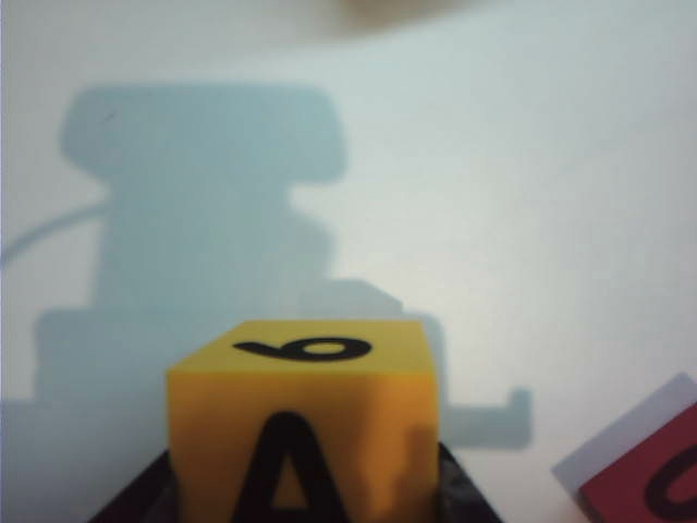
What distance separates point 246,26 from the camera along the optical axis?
15.1 cm

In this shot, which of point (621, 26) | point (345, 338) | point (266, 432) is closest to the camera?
point (266, 432)

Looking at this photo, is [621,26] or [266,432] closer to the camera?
[266,432]

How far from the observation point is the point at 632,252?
0.501 ft

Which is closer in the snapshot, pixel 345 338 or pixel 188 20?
pixel 345 338

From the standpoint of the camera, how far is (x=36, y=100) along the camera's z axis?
0.504 ft

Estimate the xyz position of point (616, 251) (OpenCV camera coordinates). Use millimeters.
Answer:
(80, -4, 153)

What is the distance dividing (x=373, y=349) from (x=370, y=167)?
0.065m

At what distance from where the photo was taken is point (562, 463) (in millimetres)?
158

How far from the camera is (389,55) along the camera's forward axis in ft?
0.494

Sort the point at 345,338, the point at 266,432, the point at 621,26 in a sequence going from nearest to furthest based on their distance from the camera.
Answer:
the point at 266,432 < the point at 345,338 < the point at 621,26

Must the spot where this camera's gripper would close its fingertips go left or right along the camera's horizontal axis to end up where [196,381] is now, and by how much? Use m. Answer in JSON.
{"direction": "left", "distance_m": 0.019}

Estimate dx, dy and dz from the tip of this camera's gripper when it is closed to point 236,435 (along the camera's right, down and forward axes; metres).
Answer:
(-0.012, -0.008, -0.008)

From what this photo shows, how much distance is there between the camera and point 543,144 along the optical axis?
0.496 ft

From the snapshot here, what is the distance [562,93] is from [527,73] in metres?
0.012

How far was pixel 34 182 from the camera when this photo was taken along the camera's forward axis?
15.5 centimetres

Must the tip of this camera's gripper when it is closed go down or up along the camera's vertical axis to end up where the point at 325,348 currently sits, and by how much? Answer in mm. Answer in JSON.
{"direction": "up", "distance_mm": 19}

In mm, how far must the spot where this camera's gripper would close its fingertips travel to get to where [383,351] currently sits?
27

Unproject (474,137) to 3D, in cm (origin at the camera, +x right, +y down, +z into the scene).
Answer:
(3.6, -3.8, 15.2)

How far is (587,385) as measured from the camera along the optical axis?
0.156 meters

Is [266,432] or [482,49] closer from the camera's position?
[266,432]

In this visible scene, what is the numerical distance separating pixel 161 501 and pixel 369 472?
1.37 inches

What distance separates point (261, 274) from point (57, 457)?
9.0cm

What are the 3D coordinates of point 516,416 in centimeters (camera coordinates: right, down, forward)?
(5.0, 4.9, 15.7)

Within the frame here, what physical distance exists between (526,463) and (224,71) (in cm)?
15.5

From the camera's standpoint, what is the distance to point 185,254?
0.511ft

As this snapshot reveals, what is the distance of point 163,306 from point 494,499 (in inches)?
4.81
